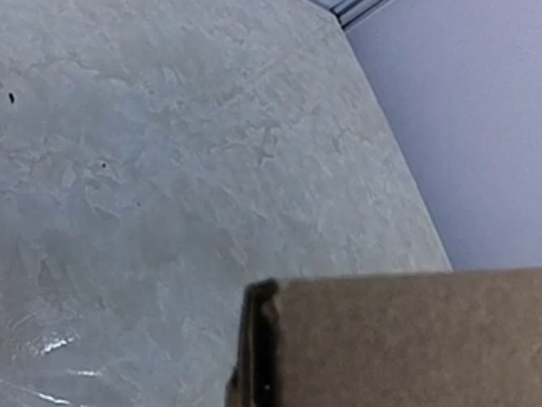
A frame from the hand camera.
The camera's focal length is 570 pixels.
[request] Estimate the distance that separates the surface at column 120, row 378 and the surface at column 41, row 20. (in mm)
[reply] 224 mm
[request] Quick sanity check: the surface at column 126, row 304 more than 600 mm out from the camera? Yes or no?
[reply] no
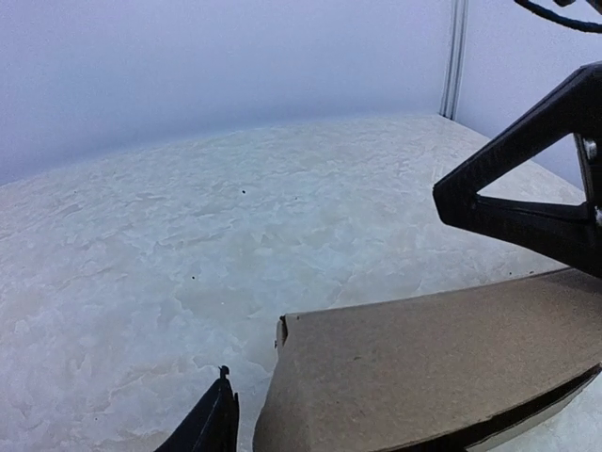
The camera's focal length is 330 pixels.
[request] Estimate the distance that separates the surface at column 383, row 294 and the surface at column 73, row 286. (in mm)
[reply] 278 mm
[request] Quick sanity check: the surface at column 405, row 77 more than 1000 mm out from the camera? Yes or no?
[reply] no
